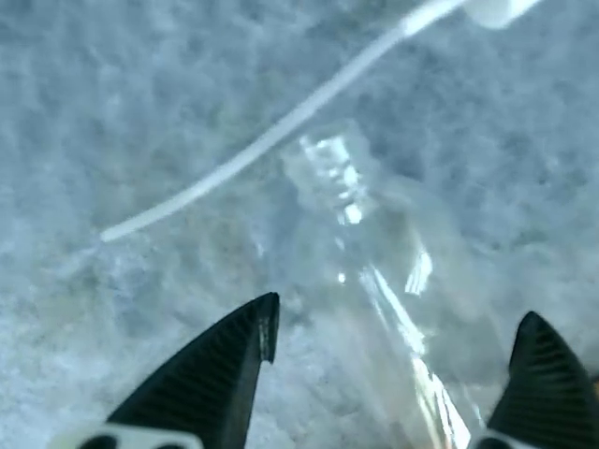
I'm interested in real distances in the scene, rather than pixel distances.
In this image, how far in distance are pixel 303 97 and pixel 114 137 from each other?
0.047 m

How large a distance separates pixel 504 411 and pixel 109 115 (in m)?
0.106

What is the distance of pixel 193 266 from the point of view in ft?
0.390

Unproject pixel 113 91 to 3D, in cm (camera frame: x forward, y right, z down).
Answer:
(9.8, -4.5, -3.1)

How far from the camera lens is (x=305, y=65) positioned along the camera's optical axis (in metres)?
0.101

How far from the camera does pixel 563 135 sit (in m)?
0.119

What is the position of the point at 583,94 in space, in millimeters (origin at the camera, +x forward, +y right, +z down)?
(115, 74, -36)

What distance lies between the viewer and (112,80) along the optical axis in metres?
0.097

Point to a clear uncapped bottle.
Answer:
(373,253)

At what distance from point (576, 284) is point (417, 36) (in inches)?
3.95

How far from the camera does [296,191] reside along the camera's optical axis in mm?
114

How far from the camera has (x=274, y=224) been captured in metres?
0.117

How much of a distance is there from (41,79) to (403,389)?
0.142 m

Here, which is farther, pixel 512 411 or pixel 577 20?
pixel 577 20

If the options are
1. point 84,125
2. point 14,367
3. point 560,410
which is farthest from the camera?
point 14,367

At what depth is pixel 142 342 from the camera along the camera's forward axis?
0.126 m

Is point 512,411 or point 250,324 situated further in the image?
point 250,324

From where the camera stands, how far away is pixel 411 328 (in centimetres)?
14.0
